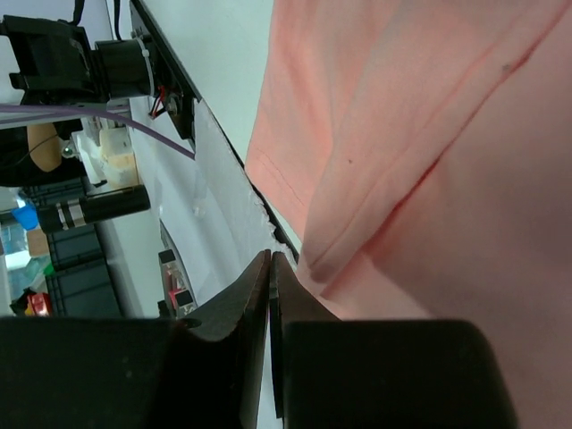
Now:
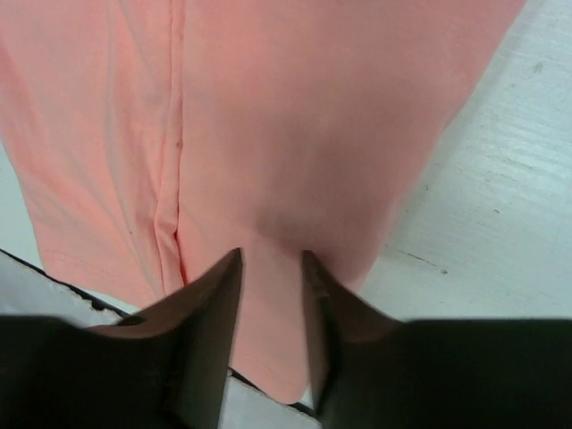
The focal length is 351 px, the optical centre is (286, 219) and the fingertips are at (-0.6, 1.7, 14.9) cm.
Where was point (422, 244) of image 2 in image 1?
out of view
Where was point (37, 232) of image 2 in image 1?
[256, 123]
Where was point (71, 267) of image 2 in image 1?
[268, 175]
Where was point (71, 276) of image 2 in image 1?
[265, 185]
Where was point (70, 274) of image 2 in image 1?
[264, 182]
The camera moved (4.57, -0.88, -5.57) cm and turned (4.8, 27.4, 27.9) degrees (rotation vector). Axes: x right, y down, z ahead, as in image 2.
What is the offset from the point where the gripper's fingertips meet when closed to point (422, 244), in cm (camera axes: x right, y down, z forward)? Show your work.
In image 1: out of view, so can't triangulate
Estimated depth ≈ 14.6 cm
Right of the camera = (x − centre x) × depth ÷ focal length = (422 − 286) × 14.6 ÷ 351 = 5.7 cm
Down from the camera = (y − centre y) × depth ÷ focal length = (244 − 219) × 14.6 ÷ 351 = 1.0 cm
Offset = (right, down, depth) − fingertips = (5.7, 1.0, 14.6) − (-0.6, 1.7, 14.9) = (6.3, -0.7, -0.3) cm
Between the fingers? no
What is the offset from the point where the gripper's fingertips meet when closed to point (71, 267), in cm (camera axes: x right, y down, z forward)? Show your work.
In image 1: (268, 175)
Lens distortion: too large to triangulate
Estimated depth ≈ 24.6 cm
Right of the camera ≈ -15.3 cm
Down from the camera ≈ 3.4 cm
Offset = (right, down, depth) − fingertips = (-15.3, 3.4, 24.6) − (-0.6, 1.7, 14.9) = (-14.7, 1.7, 9.7) cm
Between the fingers? no
